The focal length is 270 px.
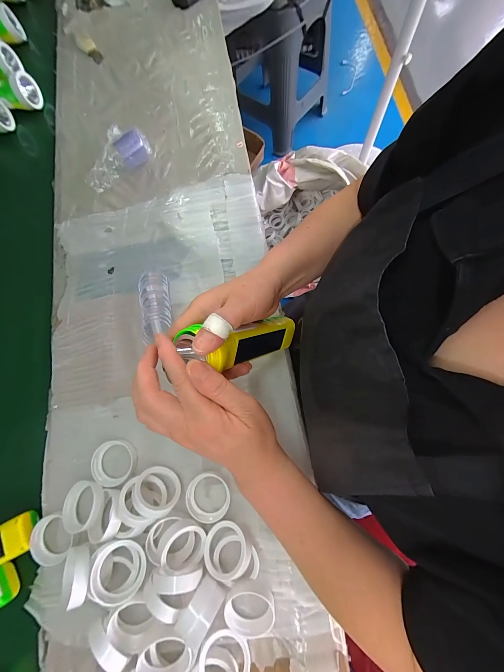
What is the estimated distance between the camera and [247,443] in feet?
0.736

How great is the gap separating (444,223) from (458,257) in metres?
0.035

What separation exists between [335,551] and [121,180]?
54.4cm

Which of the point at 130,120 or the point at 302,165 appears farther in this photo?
the point at 302,165

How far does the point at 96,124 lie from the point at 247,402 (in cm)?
51.0

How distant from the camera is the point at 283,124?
3.898ft

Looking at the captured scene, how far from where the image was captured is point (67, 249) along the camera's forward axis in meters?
0.412

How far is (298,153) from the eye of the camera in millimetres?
861

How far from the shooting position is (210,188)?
0.438 metres

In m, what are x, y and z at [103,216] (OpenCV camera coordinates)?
(-0.228, -0.184, 0.421)

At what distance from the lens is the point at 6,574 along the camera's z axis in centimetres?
31.1

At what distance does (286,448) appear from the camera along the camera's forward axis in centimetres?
34.6

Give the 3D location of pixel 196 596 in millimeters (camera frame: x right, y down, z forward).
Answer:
(-57, 267, 282)

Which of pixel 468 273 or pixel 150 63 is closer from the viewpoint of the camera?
pixel 468 273

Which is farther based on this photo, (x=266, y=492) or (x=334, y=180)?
(x=334, y=180)

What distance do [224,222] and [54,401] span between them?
34.6 centimetres

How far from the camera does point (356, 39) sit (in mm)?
1271

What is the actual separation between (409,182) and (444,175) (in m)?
0.023

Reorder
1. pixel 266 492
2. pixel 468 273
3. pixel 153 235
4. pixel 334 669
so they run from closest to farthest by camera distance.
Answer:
pixel 468 273
pixel 266 492
pixel 334 669
pixel 153 235

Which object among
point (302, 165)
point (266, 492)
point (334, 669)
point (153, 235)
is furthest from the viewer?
point (302, 165)

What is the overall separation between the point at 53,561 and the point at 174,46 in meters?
0.770

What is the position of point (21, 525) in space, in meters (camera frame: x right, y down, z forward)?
(-0.266, 0.218, 0.317)

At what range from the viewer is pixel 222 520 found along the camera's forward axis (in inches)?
12.51
